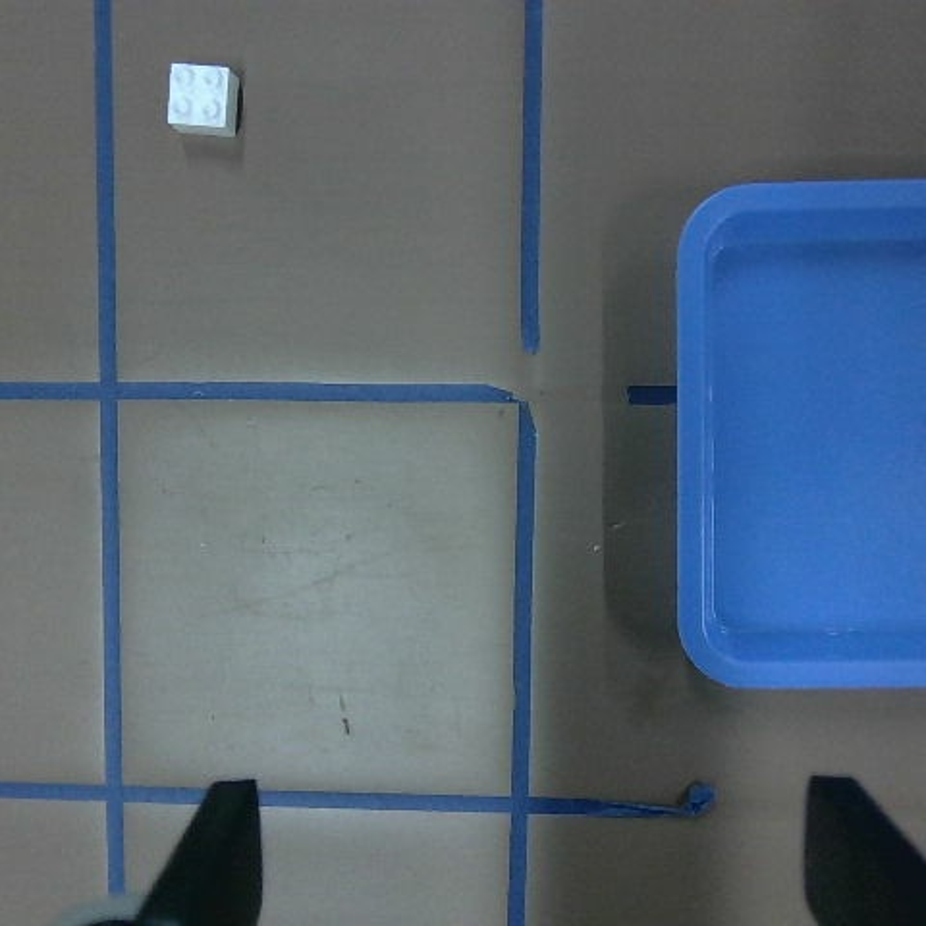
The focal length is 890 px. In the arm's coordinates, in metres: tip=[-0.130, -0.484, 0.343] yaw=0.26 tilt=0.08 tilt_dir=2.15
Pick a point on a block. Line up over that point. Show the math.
Block: at (203, 91)
Where the gripper would land: (511, 545)
Offset right in the picture ≈ -0.159 m
Offset up in the picture ≈ 0.251 m
Picture right, in the arm's axes = (cos(yaw), sin(yaw)) = (cos(0.26), sin(0.26)) = (0.966, 0.257)
Picture up, in the arm's axes = (-sin(yaw), cos(yaw)) = (-0.257, 0.966)
Move = offset right * picture right + offset up * picture up = -0.159 * (0.966, 0.257) + 0.251 * (-0.257, 0.966) = (-0.218, 0.202) m
Target = tip + move = (-0.130, -0.484) + (-0.218, 0.202) = (-0.348, -0.282) m
Length of the move = sqrt((-0.218)^2 + 0.202^2) = 0.297 m
Already lined up (within 0.02 m)? 0.297 >= 0.02, so no
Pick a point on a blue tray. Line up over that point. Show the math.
Blue tray: at (880, 332)
Where the gripper would land: (511, 545)
Offset right in the picture ≈ 0.206 m
Offset up in the picture ≈ 0.114 m
Picture right, in the arm's axes = (cos(yaw), sin(yaw)) = (cos(0.26), sin(0.26)) = (0.966, 0.257)
Picture up, in the arm's axes = (-sin(yaw), cos(yaw)) = (-0.257, 0.966)
Move = offset right * picture right + offset up * picture up = 0.206 * (0.966, 0.257) + 0.114 * (-0.257, 0.966) = (0.170, 0.163) m
Target = tip + move = (-0.130, -0.484) + (0.170, 0.163) = (0.040, -0.321) m
Length of the move = sqrt(0.170^2 + 0.163^2) = 0.236 m
Already lined up (within 0.02 m)? 0.236 >= 0.02, so no
